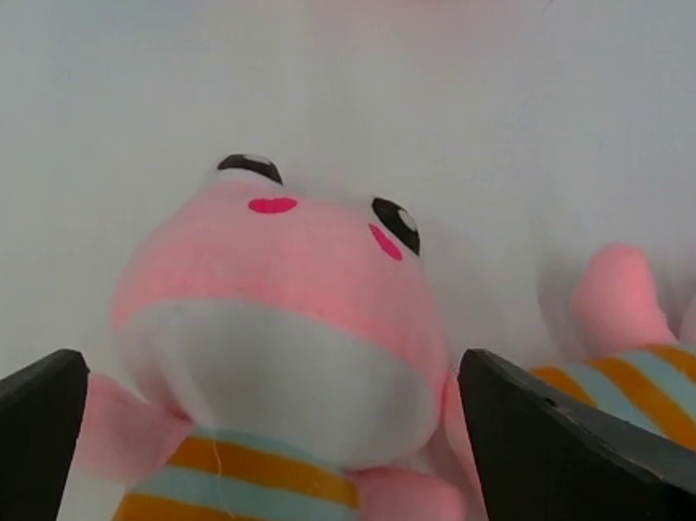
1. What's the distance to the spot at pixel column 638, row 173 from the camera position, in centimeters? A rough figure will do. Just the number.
30
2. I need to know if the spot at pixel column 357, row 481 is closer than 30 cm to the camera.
Yes.
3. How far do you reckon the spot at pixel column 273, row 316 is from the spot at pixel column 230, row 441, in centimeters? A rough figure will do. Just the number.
4
